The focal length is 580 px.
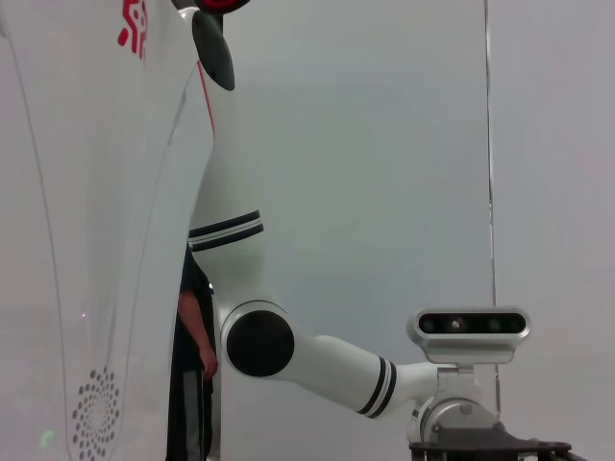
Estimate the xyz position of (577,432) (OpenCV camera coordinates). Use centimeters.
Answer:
(37.1, 28.3, 82.8)

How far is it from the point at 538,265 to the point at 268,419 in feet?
1.492

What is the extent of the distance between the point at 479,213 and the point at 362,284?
20.1 centimetres

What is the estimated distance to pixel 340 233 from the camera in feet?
2.871

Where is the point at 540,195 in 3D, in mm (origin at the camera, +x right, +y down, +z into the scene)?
(330, -53, 854)

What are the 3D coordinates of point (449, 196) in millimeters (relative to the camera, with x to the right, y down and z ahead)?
(201, -53, 867)

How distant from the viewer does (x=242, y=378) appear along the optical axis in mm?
872

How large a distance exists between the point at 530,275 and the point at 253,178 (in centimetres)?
43.4

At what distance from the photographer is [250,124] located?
0.898 meters

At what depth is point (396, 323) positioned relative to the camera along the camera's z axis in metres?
0.860

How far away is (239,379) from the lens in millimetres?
872

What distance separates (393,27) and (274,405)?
1.962 feet

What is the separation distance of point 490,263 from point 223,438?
471 mm

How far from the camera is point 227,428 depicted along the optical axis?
0.867 m

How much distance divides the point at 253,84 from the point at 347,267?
0.320 metres

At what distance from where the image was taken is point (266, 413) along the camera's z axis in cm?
86.5

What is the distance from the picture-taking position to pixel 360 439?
0.852 m

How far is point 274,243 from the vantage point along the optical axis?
0.878 m
